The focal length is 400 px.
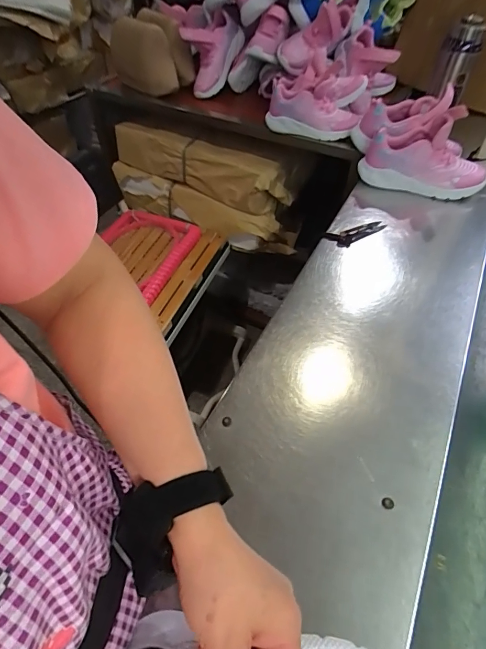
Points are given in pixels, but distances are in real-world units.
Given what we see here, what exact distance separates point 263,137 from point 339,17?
1.130 feet

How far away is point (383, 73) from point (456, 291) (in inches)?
27.47

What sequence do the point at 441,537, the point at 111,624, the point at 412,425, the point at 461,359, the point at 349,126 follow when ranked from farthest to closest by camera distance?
1. the point at 349,126
2. the point at 461,359
3. the point at 412,425
4. the point at 441,537
5. the point at 111,624

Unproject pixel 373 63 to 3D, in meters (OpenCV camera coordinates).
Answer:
(0.294, -0.586, 0.899)

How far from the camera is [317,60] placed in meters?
0.916

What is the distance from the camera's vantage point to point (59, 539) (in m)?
0.204

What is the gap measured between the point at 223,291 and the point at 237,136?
61.4cm

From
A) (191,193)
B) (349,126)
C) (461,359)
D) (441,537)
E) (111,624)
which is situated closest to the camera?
(111,624)

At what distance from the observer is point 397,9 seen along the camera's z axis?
969mm

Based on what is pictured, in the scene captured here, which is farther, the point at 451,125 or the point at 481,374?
the point at 451,125

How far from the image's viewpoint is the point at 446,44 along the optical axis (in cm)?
84.6

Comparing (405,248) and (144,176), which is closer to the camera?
(405,248)

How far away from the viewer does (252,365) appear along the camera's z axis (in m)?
0.542

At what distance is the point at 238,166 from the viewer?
1032mm

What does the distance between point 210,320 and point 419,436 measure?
0.981 meters

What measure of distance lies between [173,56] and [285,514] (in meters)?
1.186

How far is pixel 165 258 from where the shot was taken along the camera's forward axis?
1.076 metres

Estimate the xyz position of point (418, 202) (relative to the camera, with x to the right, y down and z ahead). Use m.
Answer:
(0.357, -0.247, 0.812)

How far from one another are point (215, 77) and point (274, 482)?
1.082 meters

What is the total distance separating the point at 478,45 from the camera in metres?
0.783

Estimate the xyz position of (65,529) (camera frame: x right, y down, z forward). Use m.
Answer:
(-0.091, 0.105, 0.206)

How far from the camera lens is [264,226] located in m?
1.102

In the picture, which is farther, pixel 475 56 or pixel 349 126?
pixel 349 126
